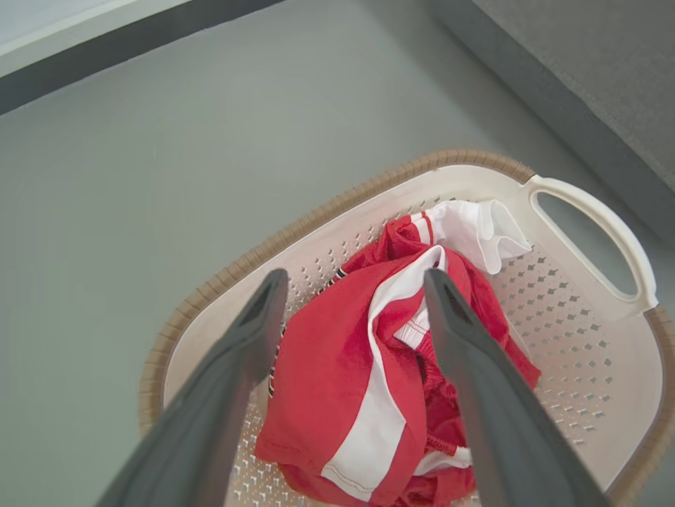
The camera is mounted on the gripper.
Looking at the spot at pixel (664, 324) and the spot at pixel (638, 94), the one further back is the spot at pixel (638, 94).
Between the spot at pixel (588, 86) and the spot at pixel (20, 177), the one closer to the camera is the spot at pixel (588, 86).
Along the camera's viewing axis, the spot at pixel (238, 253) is 37.4cm out.
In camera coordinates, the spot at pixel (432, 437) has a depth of 26.0cm.
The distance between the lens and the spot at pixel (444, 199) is 27.7cm.
